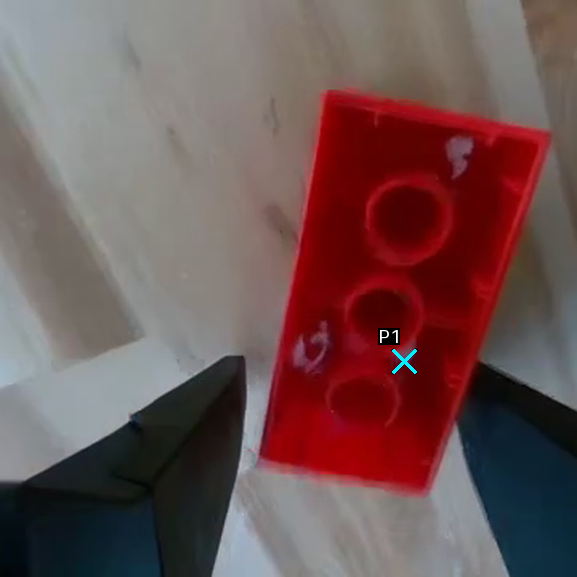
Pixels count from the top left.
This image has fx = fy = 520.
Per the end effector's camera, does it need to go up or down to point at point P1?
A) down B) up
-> B
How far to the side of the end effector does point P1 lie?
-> 0.5 cm right
